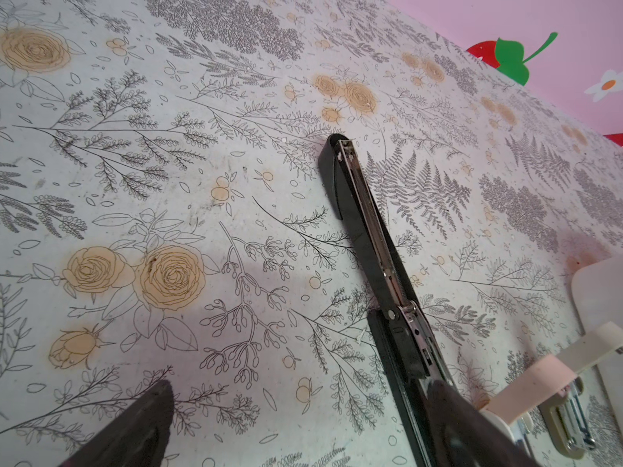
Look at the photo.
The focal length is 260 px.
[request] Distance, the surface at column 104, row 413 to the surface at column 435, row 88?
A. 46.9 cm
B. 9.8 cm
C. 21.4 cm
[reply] A. 46.9 cm
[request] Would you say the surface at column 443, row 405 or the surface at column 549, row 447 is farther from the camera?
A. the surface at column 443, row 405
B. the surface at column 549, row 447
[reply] B. the surface at column 549, row 447
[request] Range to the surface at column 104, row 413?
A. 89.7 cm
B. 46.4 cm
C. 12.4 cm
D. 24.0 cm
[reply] C. 12.4 cm
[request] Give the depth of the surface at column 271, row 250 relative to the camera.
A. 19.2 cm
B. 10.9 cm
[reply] A. 19.2 cm
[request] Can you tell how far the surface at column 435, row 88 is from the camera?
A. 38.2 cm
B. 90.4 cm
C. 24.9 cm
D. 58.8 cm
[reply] A. 38.2 cm
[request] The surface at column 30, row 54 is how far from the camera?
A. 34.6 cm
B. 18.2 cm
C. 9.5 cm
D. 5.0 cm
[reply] B. 18.2 cm
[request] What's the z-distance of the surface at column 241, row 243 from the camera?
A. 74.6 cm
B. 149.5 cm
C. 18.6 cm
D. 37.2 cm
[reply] C. 18.6 cm
